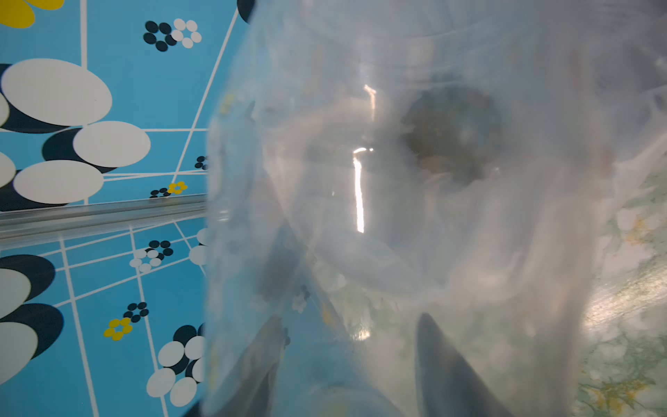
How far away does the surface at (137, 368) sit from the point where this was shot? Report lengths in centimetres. 34.3 cm
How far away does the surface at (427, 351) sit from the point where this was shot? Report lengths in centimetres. 6.7 cm
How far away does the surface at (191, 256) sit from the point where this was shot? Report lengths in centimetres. 48.0 cm
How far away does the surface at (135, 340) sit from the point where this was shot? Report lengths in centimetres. 36.1 cm
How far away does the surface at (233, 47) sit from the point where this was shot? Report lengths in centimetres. 38.8 cm
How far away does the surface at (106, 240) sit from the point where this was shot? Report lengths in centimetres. 41.2 cm
